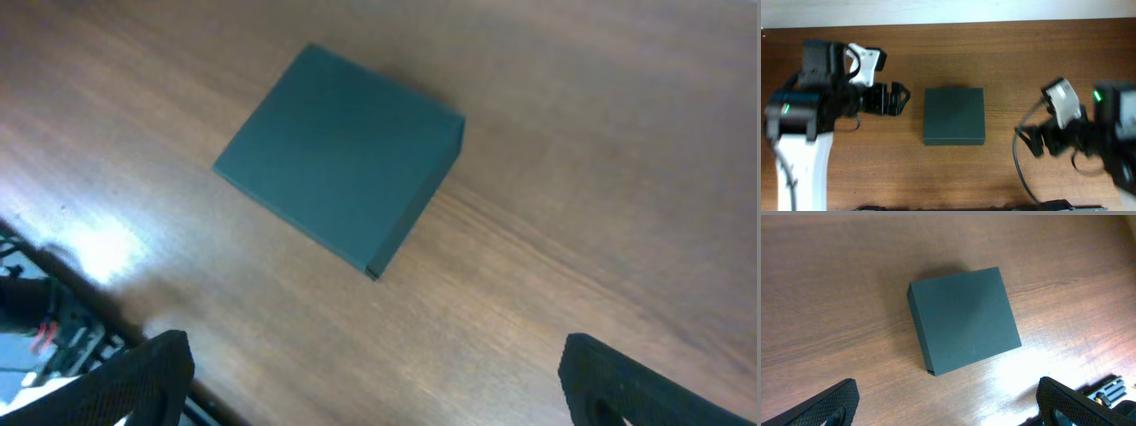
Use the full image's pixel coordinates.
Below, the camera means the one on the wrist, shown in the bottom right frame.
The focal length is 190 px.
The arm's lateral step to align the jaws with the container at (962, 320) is 2.8 centimetres to the right.
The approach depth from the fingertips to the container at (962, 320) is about 27.1 centimetres.
